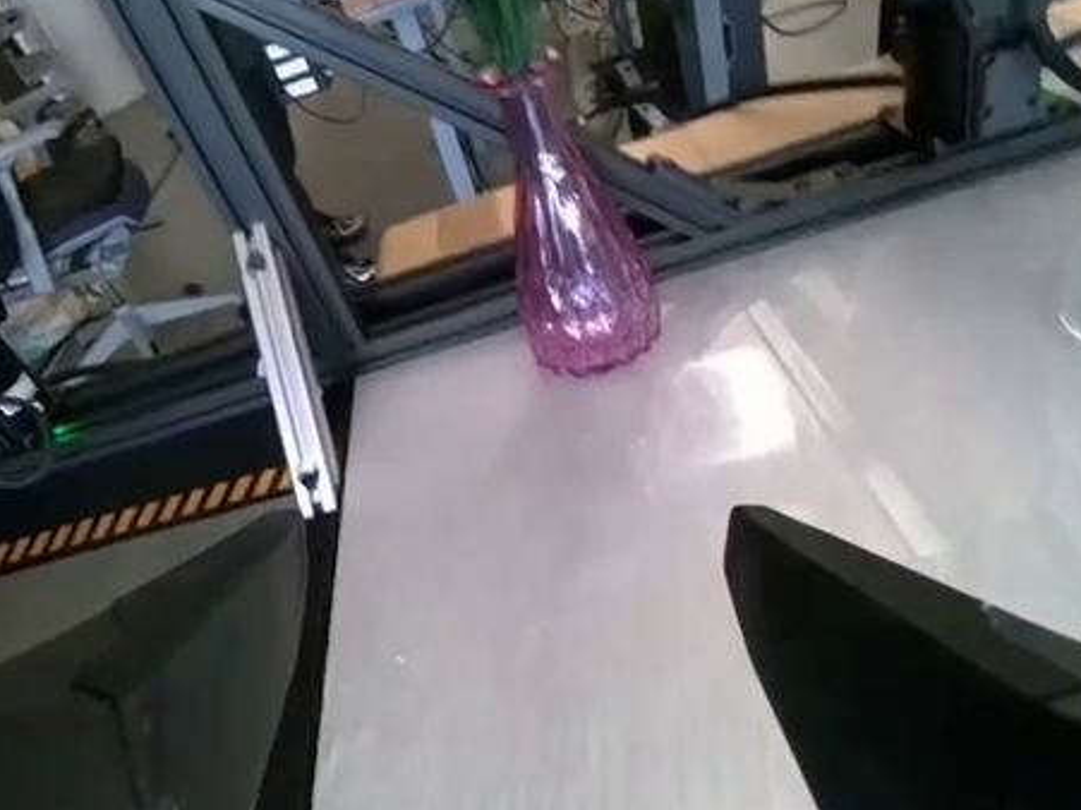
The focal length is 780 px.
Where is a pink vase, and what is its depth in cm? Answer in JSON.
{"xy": [583, 281], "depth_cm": 36.5}
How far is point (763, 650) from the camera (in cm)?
9.5
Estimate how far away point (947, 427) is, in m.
0.293
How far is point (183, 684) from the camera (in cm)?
6.9
